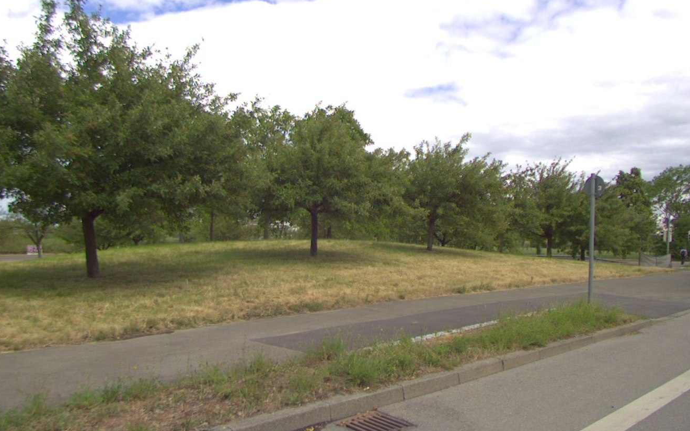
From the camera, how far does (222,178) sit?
10813 millimetres

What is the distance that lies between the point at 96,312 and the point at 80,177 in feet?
8.29

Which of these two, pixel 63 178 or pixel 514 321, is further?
pixel 63 178

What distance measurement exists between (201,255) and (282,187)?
4392mm

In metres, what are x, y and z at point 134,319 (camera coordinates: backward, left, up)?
(-7.95, 3.34, -1.59)

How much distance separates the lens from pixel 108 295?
32.6 feet

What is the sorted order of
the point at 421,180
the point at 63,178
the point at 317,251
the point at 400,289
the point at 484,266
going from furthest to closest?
1. the point at 421,180
2. the point at 484,266
3. the point at 317,251
4. the point at 400,289
5. the point at 63,178

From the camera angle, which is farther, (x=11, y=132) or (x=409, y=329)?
(x=11, y=132)

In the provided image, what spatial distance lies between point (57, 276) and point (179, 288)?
11.9ft

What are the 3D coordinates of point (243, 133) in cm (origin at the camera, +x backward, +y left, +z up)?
(-1212, 238, 184)

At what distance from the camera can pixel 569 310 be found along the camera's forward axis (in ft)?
31.0

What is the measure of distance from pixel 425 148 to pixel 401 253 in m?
6.40

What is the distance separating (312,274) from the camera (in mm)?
14378

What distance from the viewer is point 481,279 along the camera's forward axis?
644 inches

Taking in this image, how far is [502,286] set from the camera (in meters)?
16.3

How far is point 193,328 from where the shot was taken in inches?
314

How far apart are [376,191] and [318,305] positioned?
697cm

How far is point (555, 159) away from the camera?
36.4m

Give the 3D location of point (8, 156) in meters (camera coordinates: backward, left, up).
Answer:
(-9.33, 6.27, 1.06)

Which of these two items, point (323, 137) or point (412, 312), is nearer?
point (412, 312)

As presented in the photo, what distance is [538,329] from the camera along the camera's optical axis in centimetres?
778

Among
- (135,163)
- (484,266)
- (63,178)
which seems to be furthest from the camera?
(484,266)

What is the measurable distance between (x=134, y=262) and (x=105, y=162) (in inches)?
276
